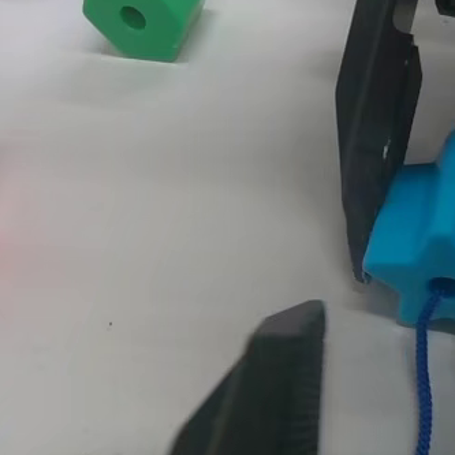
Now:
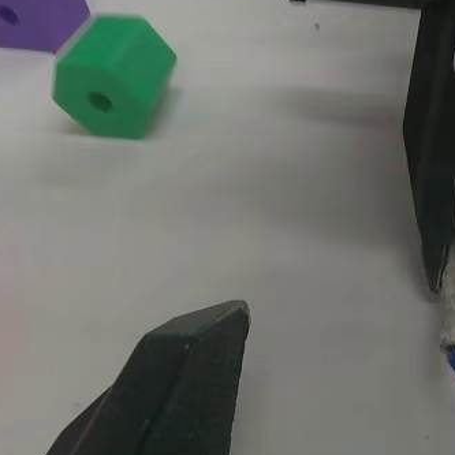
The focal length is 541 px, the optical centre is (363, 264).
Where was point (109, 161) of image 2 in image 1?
[142, 84]
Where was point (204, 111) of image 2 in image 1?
[241, 34]
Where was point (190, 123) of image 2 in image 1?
[227, 47]
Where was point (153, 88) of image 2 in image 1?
[189, 4]
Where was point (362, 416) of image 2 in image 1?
[407, 356]
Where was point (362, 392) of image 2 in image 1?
[408, 332]
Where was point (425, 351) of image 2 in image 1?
moved
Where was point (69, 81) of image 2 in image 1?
out of view
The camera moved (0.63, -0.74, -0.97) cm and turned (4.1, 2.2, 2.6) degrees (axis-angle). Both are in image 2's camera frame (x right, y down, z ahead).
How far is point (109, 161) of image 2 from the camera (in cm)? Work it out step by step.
Match in image 1: (142, 84)
Lens distortion: small
With the camera's turn undone = (142, 84) rotated by (-4.1, -2.2, -2.6) degrees = (115, 134)
Disparity in y = 134 − 161 = -27 px
Pixels from centre = 134 − 264 = -130 px
Depth = (focal length × move down − pixels from centre × move ahead) ÷ disparity = (541 × (-0.74) − (-130) × (-0.97)) ÷ (-27) = (-400.34 − 126.1) ÷ (-27) = -526.44 ÷ (-27) = 19.5 cm
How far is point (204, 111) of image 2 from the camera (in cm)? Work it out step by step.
Match in image 1: (241, 34)
Lens distortion: small
With the camera's turn undone = (241, 34) rotated by (-4.1, -2.2, -2.6) degrees = (213, 83)
Disparity in y = 83 − 111 = -28 px
Pixels from centre = 83 − 264 = -181 px
Depth = (focal length × move down − pixels from centre × move ahead) ÷ disparity = (541 × (-0.74) − (-181) × (-0.97)) ÷ (-28) = (-400.34 − 175.57) ÷ (-28) = -575.91 ÷ (-28) = 20.6 cm
